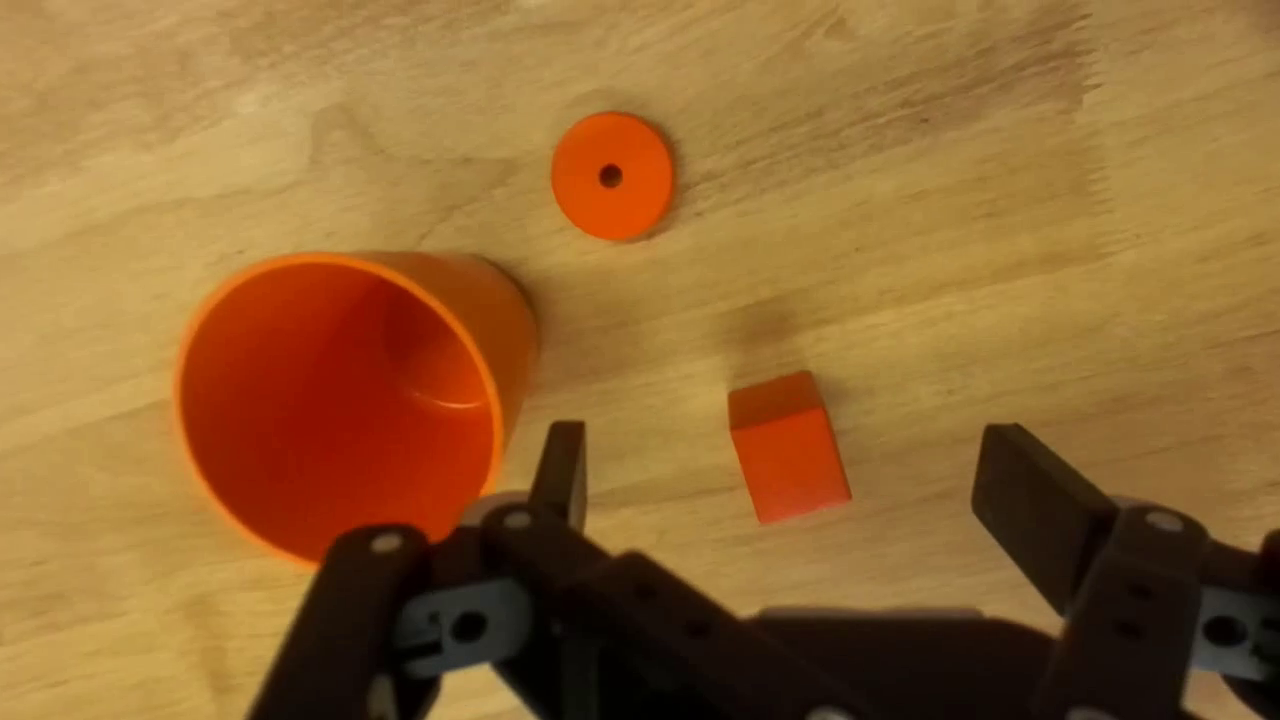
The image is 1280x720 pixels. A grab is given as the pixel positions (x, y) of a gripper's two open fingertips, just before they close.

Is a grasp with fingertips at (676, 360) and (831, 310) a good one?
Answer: No

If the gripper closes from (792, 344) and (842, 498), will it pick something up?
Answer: Yes

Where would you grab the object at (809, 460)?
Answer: [[708, 454], [860, 412]]

